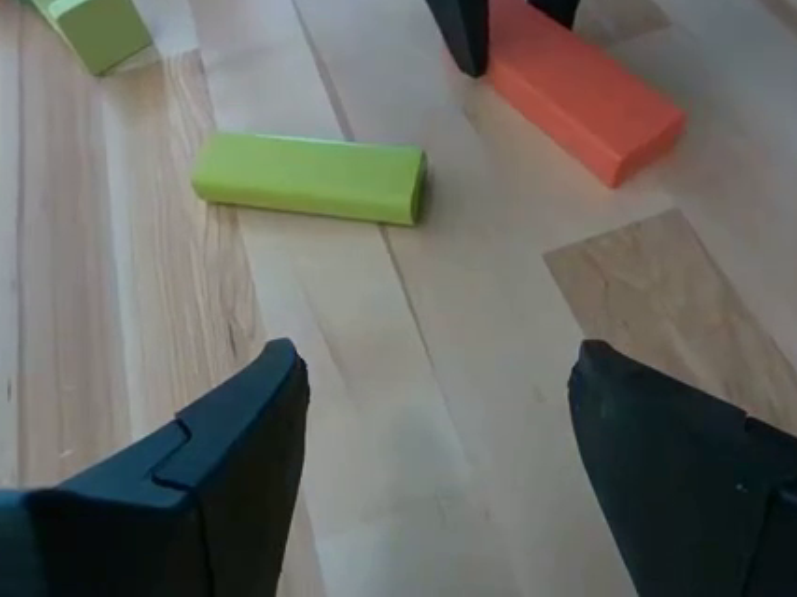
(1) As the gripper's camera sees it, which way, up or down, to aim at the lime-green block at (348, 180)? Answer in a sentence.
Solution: Seen from the hand camera, aiming at the lime-green block at (348, 180) calls for a shift up.
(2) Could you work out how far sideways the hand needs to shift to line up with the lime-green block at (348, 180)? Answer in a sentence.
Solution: The lateral shift required before the jaws line up with the lime-green block at (348, 180) is 2.1 centimeters left.
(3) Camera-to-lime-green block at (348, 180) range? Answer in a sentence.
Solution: From the viewpoint of this photo, the lime-green block at (348, 180) is 19.2 centimeters away.
